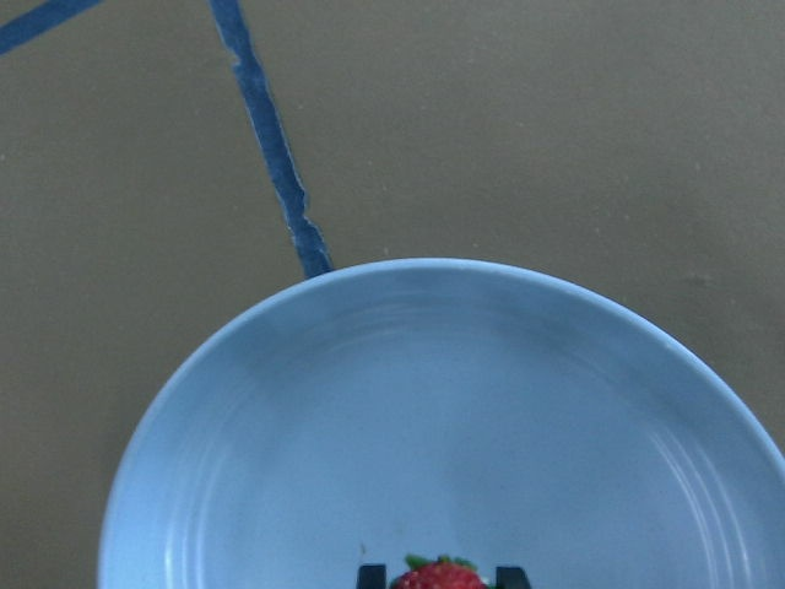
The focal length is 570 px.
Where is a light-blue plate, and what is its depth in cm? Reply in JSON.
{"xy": [481, 411], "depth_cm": 17.0}
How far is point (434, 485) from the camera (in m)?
0.174
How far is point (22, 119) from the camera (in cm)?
20.3
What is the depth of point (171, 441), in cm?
17.0
